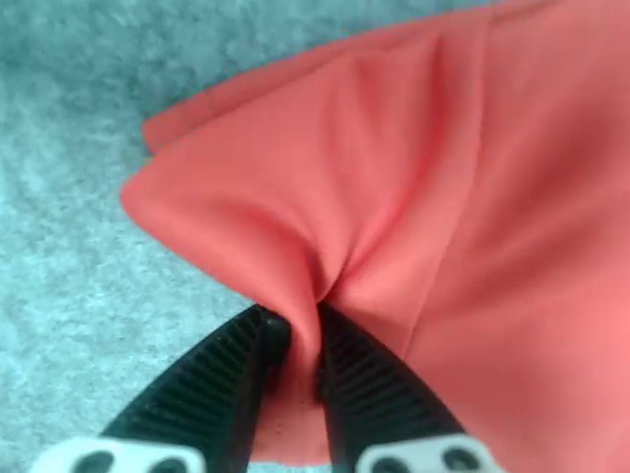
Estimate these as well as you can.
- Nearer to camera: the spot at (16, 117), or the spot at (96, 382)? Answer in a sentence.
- Pretty sure it's the spot at (16, 117).
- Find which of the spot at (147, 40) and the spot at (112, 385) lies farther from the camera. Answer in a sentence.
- The spot at (112, 385) is deeper.
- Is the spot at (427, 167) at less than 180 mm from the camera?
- Yes
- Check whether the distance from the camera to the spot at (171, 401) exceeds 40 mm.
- Yes
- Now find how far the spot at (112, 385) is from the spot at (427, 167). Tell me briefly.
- Roughly 114 mm.
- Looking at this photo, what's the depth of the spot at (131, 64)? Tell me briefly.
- Approximately 91 mm.
